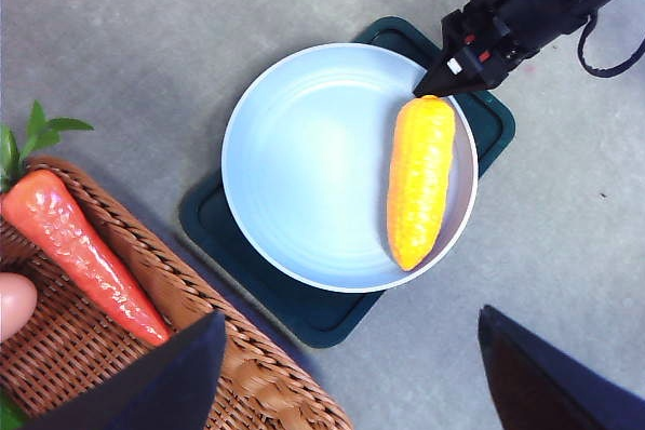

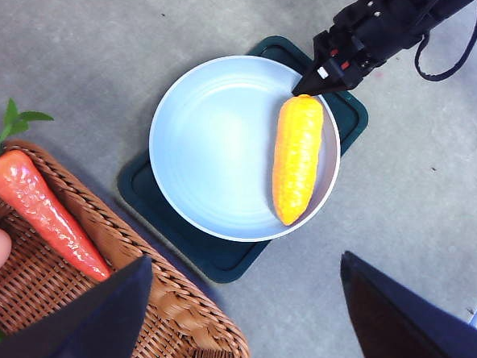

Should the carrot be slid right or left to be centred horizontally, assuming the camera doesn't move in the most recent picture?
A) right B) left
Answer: A)
